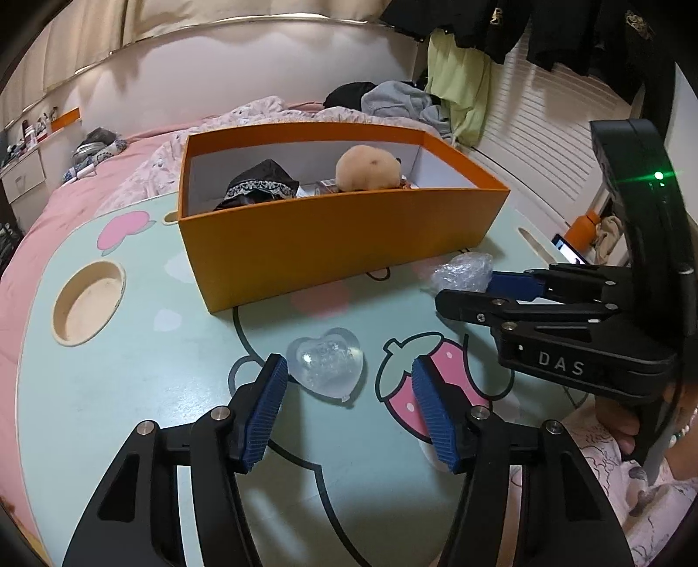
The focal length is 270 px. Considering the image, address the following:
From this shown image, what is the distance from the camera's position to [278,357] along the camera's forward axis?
11.5 cm

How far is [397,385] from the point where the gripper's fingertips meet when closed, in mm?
31

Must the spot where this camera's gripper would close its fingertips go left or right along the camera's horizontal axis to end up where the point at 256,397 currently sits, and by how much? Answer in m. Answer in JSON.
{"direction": "left", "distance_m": 0.031}

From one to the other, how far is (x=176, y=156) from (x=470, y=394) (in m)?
0.948

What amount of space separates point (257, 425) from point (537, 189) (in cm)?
95.7

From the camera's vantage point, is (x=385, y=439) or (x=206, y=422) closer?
(x=206, y=422)

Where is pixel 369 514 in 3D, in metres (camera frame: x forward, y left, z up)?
(0.091, -0.010, -0.100)

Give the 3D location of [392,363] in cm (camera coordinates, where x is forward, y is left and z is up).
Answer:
(14.4, -2.5, -3.9)

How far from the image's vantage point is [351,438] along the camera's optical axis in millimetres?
114

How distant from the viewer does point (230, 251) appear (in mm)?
117

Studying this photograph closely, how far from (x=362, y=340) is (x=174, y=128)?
1458mm

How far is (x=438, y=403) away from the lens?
8.4cm

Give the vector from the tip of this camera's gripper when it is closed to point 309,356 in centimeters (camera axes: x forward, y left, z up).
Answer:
(0.8, 2.0, 0.2)

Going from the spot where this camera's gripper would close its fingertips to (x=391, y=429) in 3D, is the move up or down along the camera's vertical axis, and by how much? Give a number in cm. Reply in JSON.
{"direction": "down", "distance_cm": 3.3}

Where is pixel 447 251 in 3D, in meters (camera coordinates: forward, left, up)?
(0.217, -0.086, 0.036)

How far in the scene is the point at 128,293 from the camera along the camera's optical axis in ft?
0.458

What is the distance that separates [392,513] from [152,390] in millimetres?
135

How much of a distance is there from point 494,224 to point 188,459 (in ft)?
1.112

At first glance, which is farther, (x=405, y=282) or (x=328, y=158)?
(x=328, y=158)

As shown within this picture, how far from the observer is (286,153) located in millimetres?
209

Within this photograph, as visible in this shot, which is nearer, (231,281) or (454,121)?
(231,281)

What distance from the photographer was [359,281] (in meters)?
0.180

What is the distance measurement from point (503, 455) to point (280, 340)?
4.72 inches

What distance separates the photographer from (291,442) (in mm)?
109

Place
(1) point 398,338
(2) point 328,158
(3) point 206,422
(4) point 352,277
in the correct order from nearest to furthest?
(3) point 206,422
(1) point 398,338
(4) point 352,277
(2) point 328,158

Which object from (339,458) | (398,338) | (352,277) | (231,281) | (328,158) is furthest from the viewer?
(328,158)

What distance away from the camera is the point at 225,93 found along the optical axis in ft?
3.110
